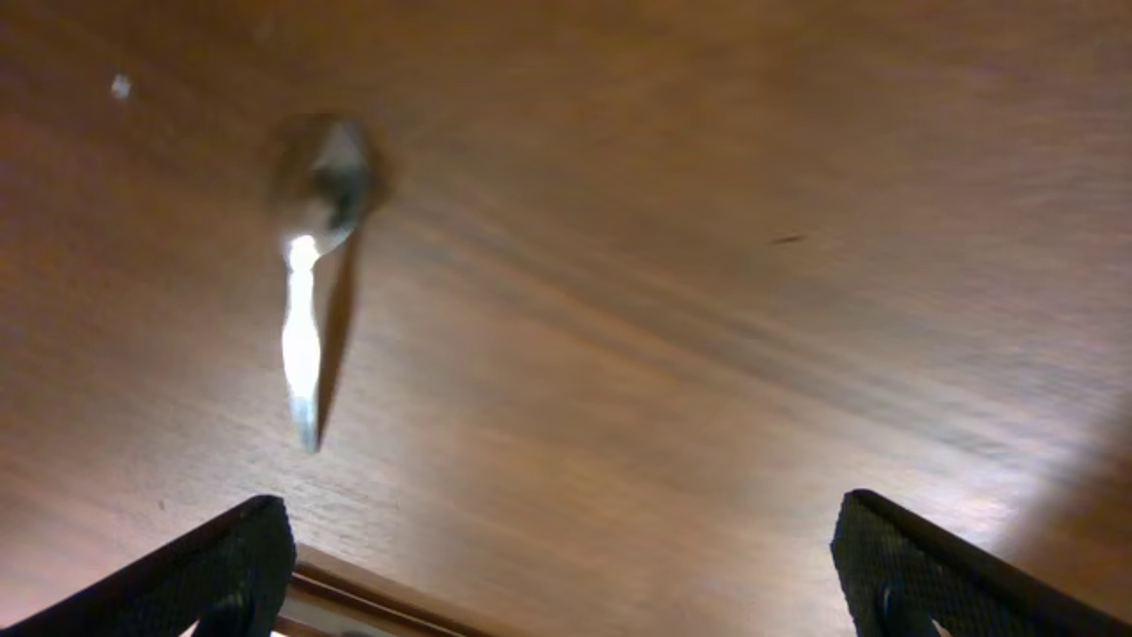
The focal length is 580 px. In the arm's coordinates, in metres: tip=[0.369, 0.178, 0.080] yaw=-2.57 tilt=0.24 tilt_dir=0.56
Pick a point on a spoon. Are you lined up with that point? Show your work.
Spoon: pixel (324, 170)
Spot straight below the gripper: (636, 307)
Error right in the image ≈ -0.098 m
Error up in the image ≈ 0.037 m
Image right, in the arm's axes = (cos(yaw), sin(yaw)) = (cos(-2.57), sin(-2.57)) = (-0.841, -0.541)
Image up, in the arm's axes = (-sin(yaw), cos(yaw)) = (0.541, -0.841)
Move = error right · image right + error up · image up = -0.098 · (-0.841, -0.541) + 0.037 · (0.541, -0.841) = (0.102, 0.022) m
Target = tip + move = (0.369, 0.178) + (0.102, 0.022) = (0.471, 0.200) m
Distance to move = √(0.102² + 0.022²) = 0.104 m
Lined up (within 0.02 m)? 0.104 ≥ 0.02, so no
